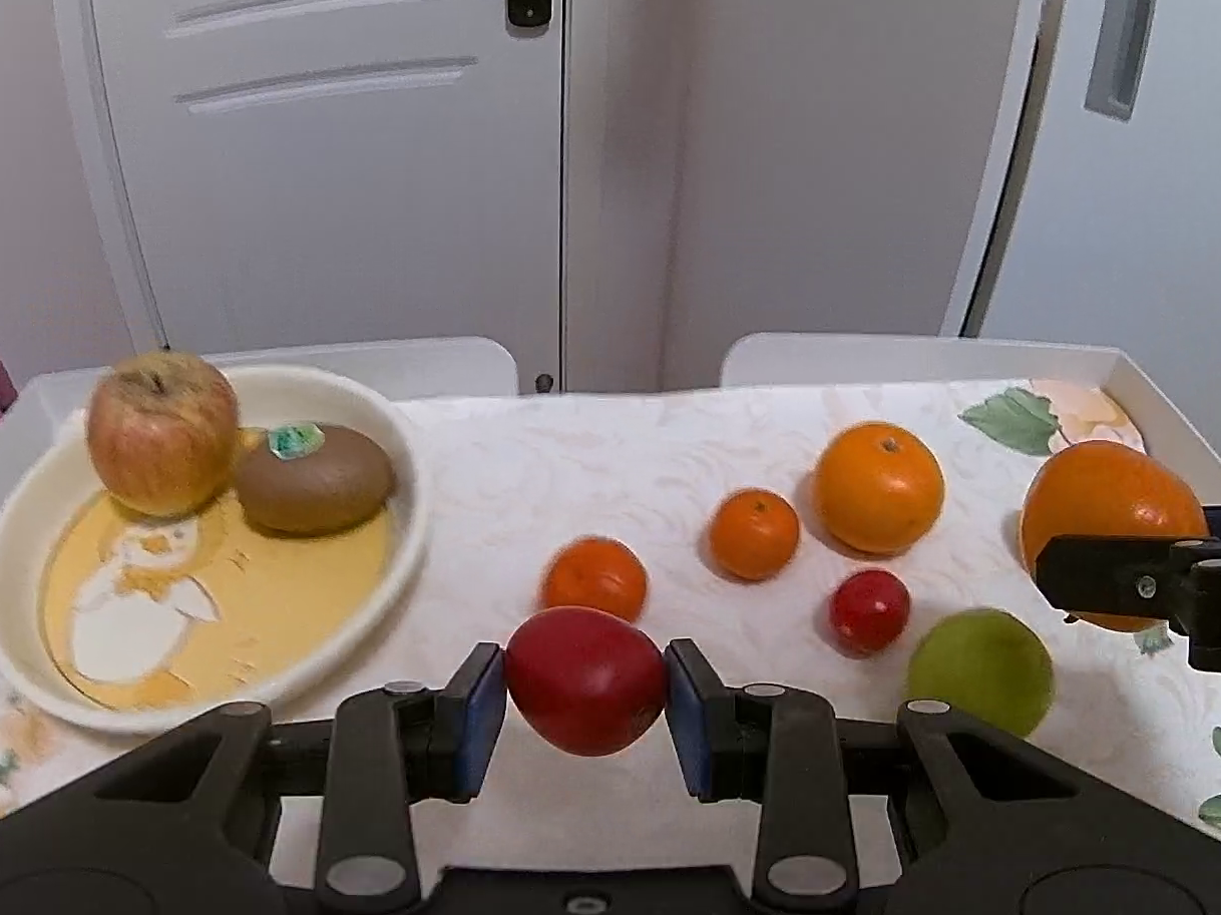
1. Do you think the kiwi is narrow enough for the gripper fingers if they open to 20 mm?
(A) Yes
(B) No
(B) No
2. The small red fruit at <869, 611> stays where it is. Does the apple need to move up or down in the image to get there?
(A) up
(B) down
(B) down
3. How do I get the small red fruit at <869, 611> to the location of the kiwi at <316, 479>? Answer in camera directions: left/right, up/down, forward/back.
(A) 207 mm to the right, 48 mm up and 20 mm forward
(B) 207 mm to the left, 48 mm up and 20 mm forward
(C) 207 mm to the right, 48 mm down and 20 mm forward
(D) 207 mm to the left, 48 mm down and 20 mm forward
(B) 207 mm to the left, 48 mm up and 20 mm forward
